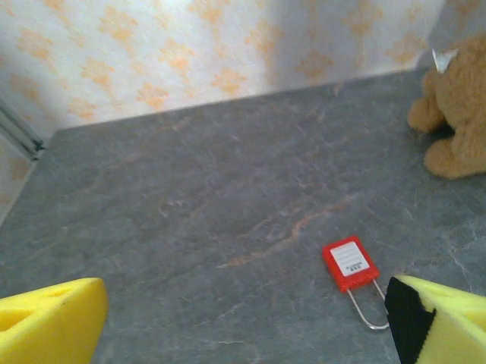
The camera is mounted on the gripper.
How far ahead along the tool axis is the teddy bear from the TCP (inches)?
9.5 inches more.
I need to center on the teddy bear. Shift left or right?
It's right for the teddy bear.
